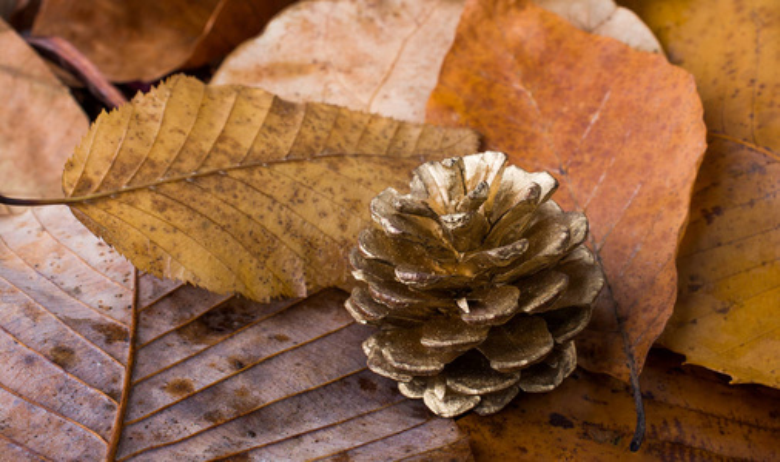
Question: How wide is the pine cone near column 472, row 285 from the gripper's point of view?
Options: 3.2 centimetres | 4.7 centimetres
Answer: 4.7 centimetres

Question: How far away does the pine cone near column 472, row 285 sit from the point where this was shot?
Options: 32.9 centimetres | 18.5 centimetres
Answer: 18.5 centimetres

